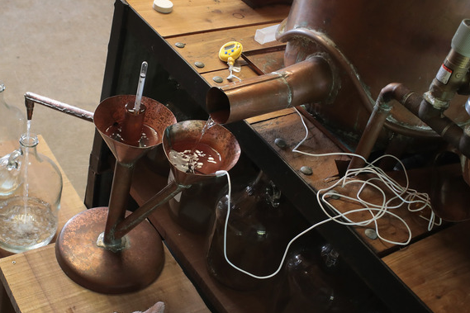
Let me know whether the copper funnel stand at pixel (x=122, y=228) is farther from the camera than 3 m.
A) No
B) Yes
A

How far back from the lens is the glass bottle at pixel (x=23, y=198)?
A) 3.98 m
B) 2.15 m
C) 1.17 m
B

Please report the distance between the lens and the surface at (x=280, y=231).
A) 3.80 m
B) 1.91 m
B

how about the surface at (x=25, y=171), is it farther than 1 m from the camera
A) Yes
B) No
A

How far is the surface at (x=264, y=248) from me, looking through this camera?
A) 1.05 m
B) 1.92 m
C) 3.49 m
B

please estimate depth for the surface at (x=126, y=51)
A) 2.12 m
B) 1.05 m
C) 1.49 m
A

